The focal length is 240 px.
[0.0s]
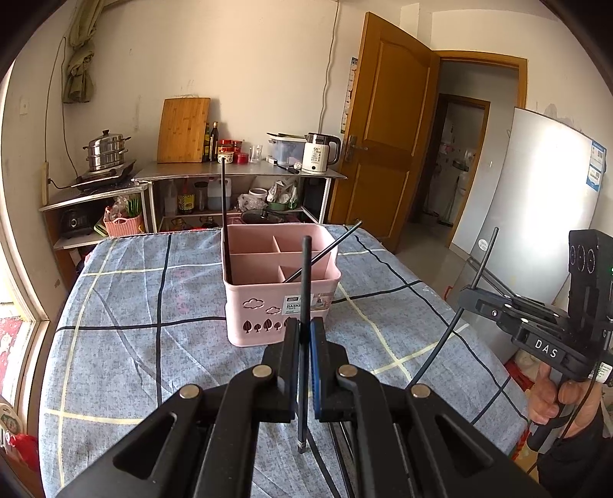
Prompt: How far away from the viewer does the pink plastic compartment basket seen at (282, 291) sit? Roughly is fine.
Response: about 11 in

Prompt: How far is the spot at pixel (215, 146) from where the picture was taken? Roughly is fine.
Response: about 51 in

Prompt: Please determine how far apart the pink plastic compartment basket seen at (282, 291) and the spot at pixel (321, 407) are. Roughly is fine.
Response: about 8 in

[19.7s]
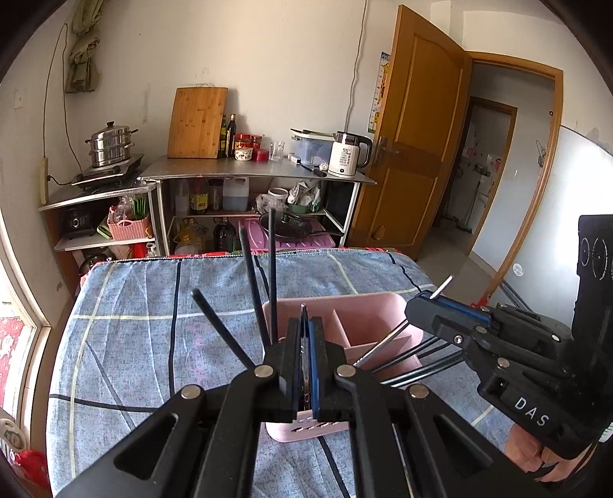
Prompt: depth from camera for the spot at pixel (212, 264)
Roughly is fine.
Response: about 17 in

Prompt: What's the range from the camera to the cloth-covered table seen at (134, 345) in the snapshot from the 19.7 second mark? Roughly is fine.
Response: about 10 in

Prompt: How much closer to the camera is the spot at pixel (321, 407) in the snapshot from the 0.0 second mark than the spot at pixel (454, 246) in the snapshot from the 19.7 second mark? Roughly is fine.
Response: 100 in

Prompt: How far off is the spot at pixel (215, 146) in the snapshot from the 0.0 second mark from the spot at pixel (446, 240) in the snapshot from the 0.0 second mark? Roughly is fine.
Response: about 119 in

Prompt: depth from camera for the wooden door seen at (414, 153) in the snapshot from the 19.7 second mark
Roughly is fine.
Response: about 51 in

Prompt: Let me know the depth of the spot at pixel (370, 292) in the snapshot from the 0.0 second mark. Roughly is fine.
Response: about 18 in

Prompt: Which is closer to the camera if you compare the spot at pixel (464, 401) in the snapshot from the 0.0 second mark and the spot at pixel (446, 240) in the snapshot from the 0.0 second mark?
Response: the spot at pixel (464, 401) in the snapshot from the 0.0 second mark

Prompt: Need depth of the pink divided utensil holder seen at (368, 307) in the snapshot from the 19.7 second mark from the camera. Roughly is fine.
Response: about 9 in

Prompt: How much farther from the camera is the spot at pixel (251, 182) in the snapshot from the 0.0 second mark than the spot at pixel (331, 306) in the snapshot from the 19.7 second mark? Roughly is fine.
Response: 54 in

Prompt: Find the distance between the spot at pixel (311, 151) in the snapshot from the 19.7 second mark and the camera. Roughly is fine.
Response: about 49 in

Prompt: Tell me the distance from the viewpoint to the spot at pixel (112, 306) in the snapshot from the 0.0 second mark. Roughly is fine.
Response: about 12 in

